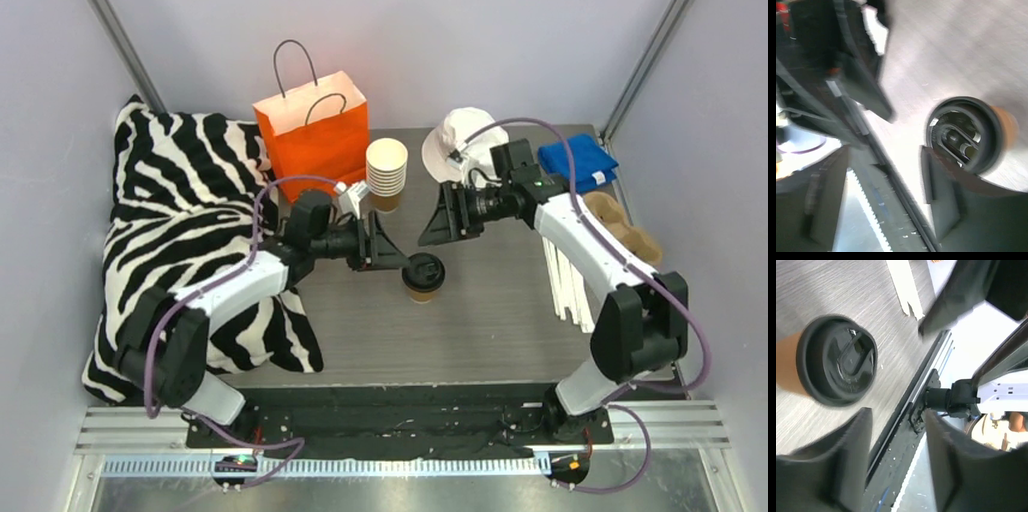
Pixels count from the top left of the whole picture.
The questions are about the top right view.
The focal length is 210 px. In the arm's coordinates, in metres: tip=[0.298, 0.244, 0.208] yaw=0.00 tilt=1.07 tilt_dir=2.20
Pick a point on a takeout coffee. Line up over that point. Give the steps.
Takeout coffee: at (967, 134)
Spot straight below the gripper: (952, 138)
Offset right in the image ≈ 0.018 m
Offset up in the image ≈ 0.006 m
Image right, in the arm's axes = (cos(yaw), sin(yaw)) = (cos(0.00), sin(0.00)) = (1.000, 0.000)
Image up, in the arm's axes = (-sin(yaw), cos(yaw)) = (0.000, 1.000)
Move = offset right × image right + offset up × image up = 0.018 × (1.000, 0.000) + 0.006 × (0.000, 1.000) = (0.018, 0.006) m
Target = tip + move = (0.298, 0.244) + (0.018, 0.006) = (0.316, 0.250) m
Length of the move = √(0.018² + 0.006²) = 0.019 m
Lined up already (within 0.02 m)? 0.019 < 0.02, so yes
